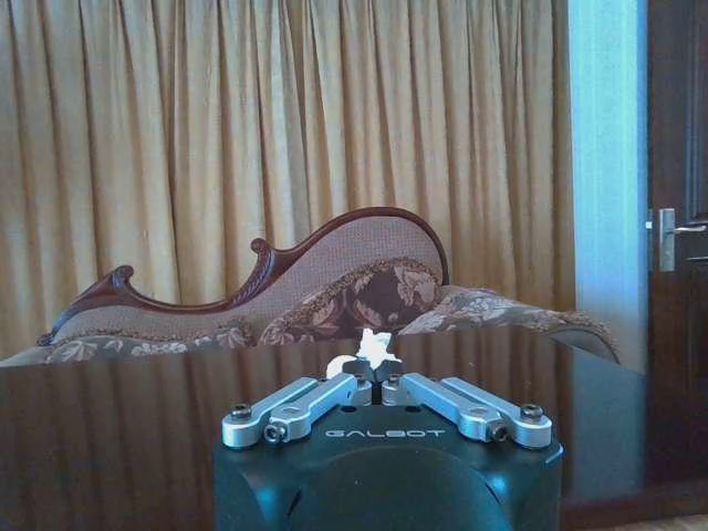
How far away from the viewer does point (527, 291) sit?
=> approx. 260.5 centimetres
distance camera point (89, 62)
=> approx. 219.1 centimetres
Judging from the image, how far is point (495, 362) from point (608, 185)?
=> approx. 172.0 centimetres
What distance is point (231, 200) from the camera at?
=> approx. 233.5 centimetres
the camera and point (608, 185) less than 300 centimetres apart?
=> yes
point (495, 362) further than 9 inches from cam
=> yes
